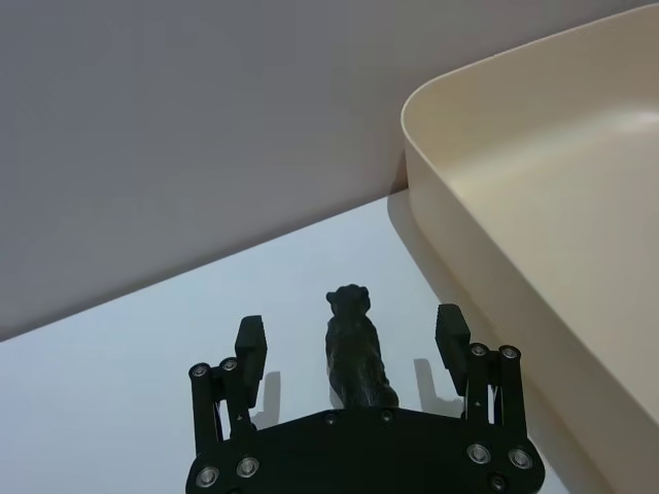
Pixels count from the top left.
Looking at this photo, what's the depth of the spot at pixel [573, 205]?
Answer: 27 centimetres.
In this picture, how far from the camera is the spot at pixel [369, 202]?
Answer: 30 centimetres.
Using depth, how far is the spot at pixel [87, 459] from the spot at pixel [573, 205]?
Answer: 32 centimetres.
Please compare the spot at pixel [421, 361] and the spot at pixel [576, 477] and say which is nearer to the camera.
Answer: The spot at pixel [576, 477].
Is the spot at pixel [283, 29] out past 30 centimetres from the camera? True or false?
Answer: False.
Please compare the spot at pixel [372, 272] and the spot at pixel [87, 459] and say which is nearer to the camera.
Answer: The spot at pixel [87, 459].
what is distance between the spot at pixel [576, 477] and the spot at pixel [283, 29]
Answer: 25 centimetres.
